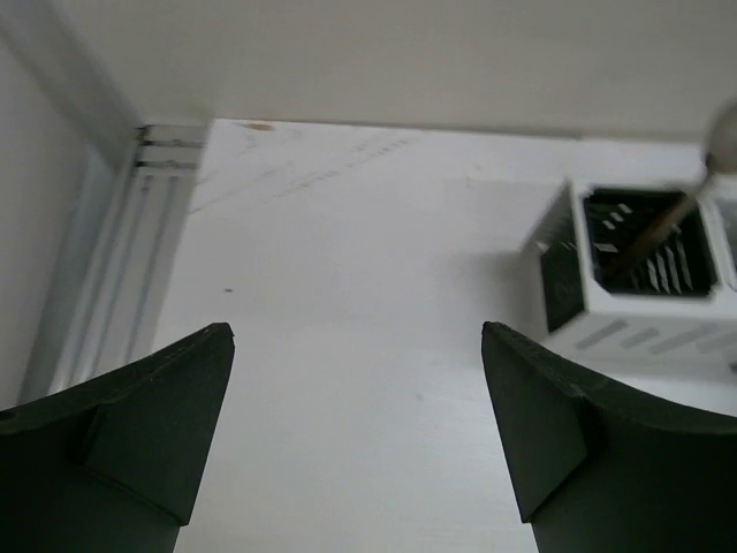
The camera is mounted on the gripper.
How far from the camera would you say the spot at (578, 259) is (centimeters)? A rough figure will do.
Around 33 cm.
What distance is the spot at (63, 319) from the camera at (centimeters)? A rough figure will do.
That's 49 cm.
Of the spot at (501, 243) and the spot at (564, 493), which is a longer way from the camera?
The spot at (501, 243) sits farther back.
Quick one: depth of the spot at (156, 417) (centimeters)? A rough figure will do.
About 10 cm.
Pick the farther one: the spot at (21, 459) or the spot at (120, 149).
The spot at (120, 149) is deeper.
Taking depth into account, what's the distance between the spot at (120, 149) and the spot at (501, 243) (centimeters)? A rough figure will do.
Best guess: 47 cm.
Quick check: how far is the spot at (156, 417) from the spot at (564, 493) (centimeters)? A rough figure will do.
Looks like 9 cm.
